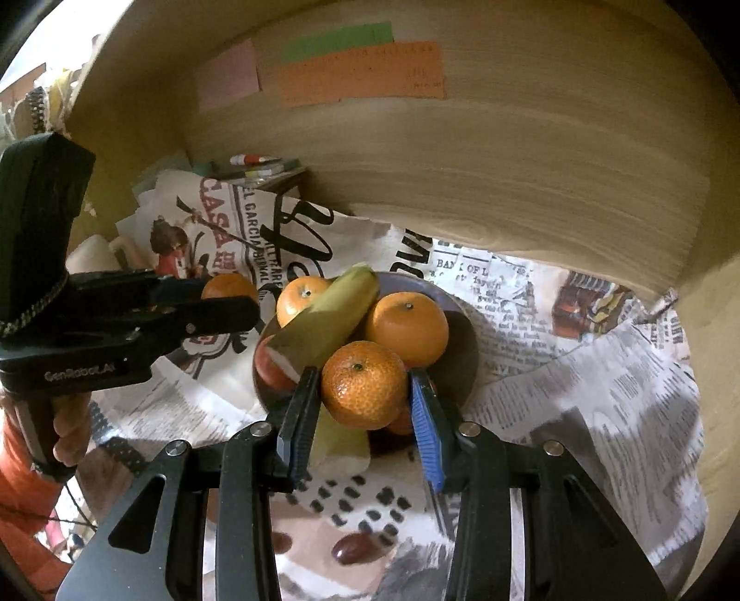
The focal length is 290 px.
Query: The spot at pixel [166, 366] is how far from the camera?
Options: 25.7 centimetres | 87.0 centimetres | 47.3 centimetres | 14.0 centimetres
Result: 25.7 centimetres
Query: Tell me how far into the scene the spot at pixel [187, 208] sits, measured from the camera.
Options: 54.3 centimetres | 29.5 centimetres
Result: 29.5 centimetres
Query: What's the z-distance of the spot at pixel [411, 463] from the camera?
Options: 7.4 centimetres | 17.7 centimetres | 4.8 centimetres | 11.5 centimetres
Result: 17.7 centimetres
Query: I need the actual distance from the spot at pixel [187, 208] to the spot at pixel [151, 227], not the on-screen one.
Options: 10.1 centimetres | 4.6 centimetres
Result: 10.1 centimetres
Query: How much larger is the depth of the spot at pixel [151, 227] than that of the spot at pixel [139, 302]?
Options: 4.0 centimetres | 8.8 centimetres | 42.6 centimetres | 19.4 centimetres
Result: 19.4 centimetres
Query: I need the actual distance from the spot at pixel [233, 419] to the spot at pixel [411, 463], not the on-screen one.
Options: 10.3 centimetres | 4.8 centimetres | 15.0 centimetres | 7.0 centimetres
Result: 15.0 centimetres
